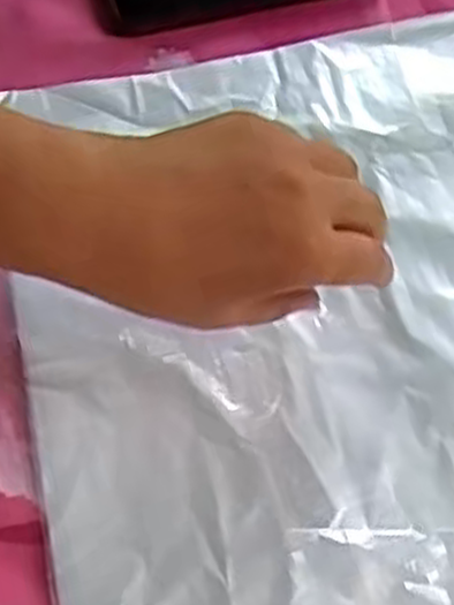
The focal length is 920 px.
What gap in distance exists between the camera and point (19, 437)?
15.74 inches

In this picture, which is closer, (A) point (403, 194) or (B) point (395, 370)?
(B) point (395, 370)

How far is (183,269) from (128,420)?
10.5cm

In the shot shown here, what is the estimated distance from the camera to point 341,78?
0.486 m

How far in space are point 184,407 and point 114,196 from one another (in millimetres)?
127

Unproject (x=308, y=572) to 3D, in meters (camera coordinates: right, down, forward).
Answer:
(0.031, 0.101, 0.356)

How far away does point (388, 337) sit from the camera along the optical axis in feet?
1.354

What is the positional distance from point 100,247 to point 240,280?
0.049 meters

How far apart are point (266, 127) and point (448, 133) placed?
0.172 meters

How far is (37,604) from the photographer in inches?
14.42

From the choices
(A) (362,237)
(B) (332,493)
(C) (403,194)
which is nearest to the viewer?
(A) (362,237)

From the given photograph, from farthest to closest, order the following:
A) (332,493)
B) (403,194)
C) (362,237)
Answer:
(403,194) > (332,493) > (362,237)

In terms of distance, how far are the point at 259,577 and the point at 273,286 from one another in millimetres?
117

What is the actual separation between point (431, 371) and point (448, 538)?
0.245ft

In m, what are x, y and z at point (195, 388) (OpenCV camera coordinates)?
(-0.013, 0.036, 0.399)

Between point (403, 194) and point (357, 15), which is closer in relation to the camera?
point (403, 194)

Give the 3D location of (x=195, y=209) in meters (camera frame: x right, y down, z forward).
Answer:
(-0.011, -0.032, 0.310)

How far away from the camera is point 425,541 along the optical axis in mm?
360

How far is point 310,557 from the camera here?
1.171 feet

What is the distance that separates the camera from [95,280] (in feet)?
1.048

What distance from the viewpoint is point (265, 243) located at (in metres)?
0.317

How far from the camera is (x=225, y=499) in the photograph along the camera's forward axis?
38.3 cm
